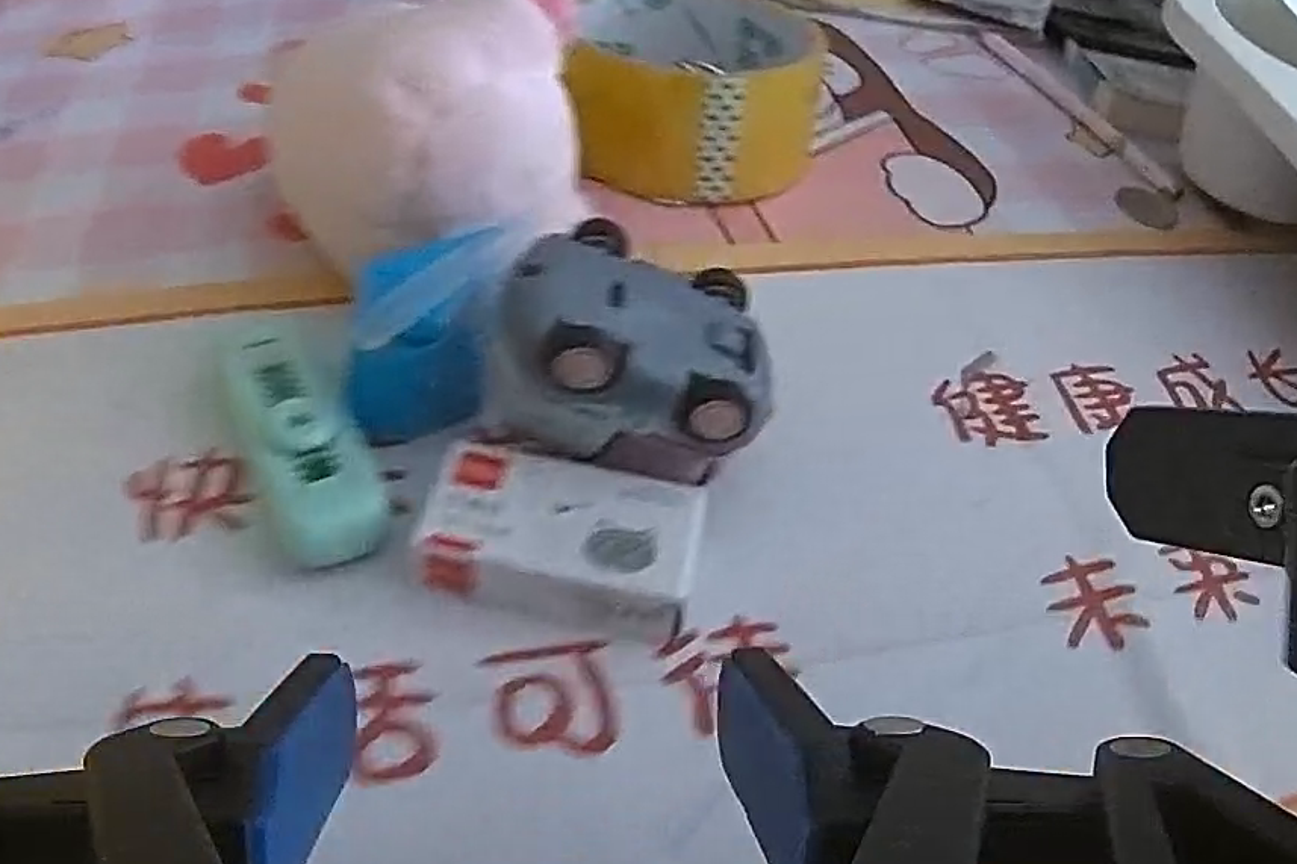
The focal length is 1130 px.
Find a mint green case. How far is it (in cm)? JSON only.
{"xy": [303, 448], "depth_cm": 23.5}
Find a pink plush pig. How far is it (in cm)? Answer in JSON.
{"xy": [424, 117], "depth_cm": 24.7}
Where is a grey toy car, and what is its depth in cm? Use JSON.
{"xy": [636, 350], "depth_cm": 22.3}
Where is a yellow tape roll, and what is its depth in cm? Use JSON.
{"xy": [696, 103], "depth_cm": 31.6}
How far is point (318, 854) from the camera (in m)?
0.186
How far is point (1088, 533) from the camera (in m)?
0.247
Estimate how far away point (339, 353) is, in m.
0.283
